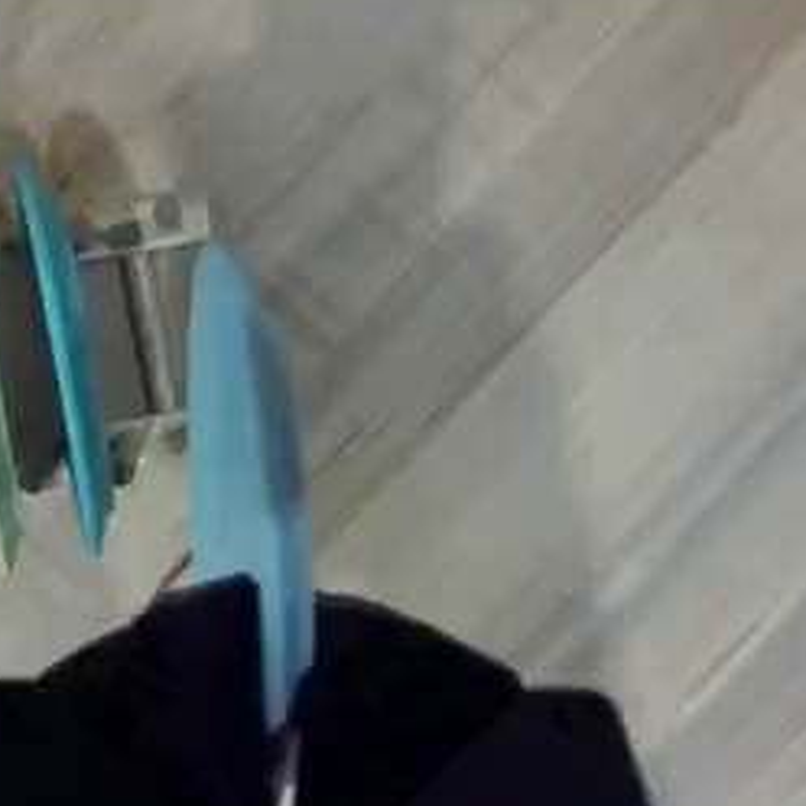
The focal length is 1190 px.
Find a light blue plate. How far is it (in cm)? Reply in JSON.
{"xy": [53, 258], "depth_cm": 28.1}
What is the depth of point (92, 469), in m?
0.29
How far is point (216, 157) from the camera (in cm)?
38.7
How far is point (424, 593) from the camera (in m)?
0.42
